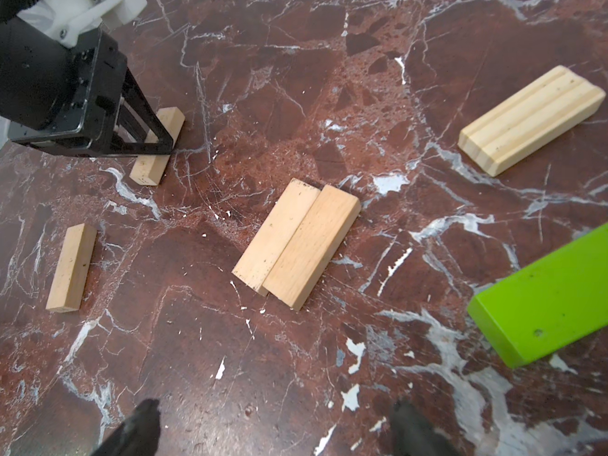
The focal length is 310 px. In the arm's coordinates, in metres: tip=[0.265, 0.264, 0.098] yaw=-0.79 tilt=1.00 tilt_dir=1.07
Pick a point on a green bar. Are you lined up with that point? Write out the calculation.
Green bar: at (602, 275)
Going straight down, the gripper lands at: (335, 409)
Error right in the image ≈ 0.118 m
Error up in the image ≈ 0.044 m
Image right, in the arm's axes = (cos(yaw), sin(yaw)) = (cos(-0.79), sin(-0.79)) = (0.704, -0.710)
Image up, in the arm's axes = (-sin(yaw), cos(yaw)) = (0.710, 0.704)
Move = error right * image right + error up * image up = 0.118 * (0.704, -0.710) + 0.044 * (0.710, 0.704) = (0.114, -0.053) m
Goal = tip + move = (0.265, 0.264) + (0.114, -0.053) = (0.379, 0.211) m
Length of the move = sqrt(0.114^2 + (-0.053)^2) = 0.126 m
Lined up (within 0.02 m)? 0.126 >= 0.02, so no
